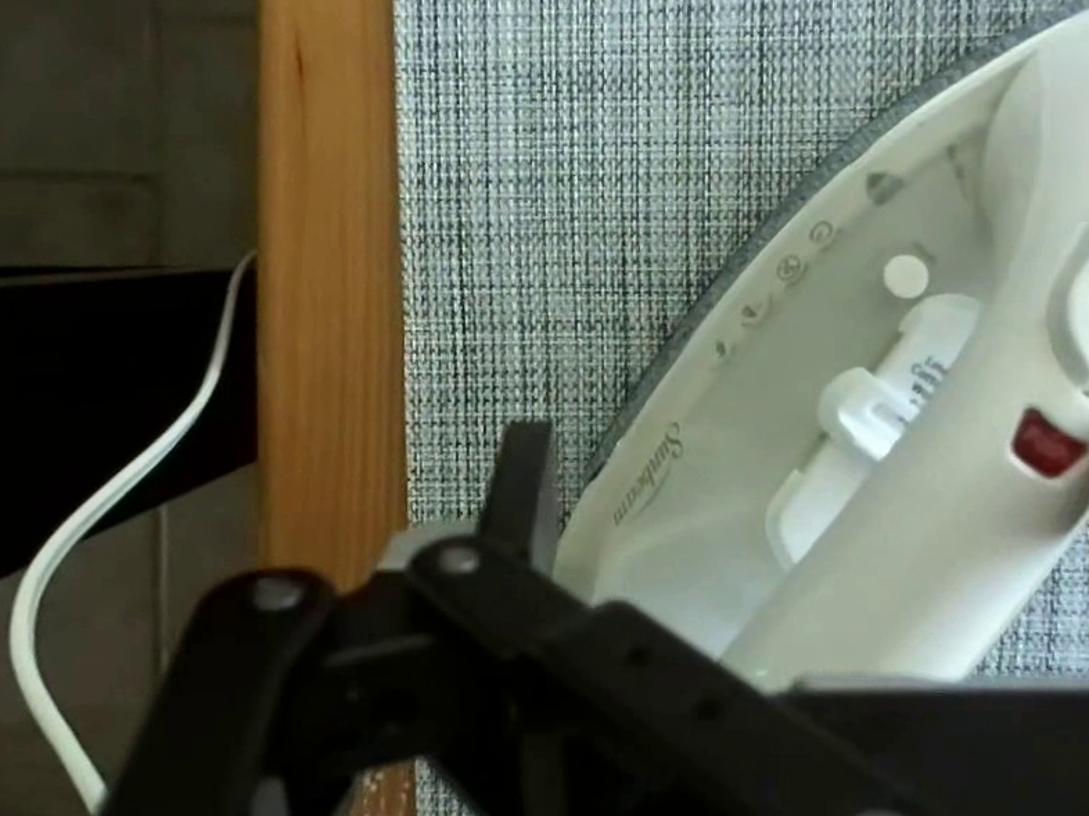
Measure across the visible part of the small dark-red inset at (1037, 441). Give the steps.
Real span: about 1.0 cm
Endpoints: (1017, 428), (1073, 466)
Apparent span = sqrt((1073 - 1017)^2 + (466 - 428)^2) = 68 px
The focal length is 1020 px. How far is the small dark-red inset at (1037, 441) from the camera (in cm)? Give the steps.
Depth = focal length * real span / apparent span = 1020 * 1.0 / 68 = 15.0 cm
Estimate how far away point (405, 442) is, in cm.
29.3
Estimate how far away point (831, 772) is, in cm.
7.5
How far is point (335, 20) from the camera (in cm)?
27.6
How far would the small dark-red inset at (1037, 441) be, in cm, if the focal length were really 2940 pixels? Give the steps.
Depth = focal length * real span / apparent span = 2940 * 1.0 / 68 = 43.2 cm
